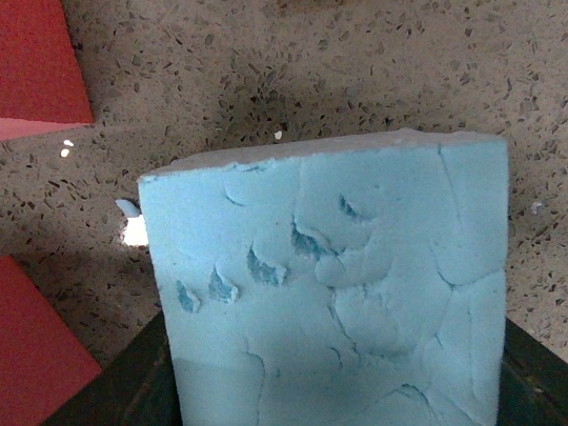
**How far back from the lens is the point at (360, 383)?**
roughly 2.8 inches

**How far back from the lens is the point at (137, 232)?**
roughly 4.9 inches

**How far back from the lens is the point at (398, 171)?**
roughly 2.6 inches

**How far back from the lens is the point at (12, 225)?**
roughly 4.7 inches

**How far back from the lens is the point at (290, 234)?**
roughly 2.6 inches

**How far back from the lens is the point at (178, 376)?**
roughly 2.8 inches

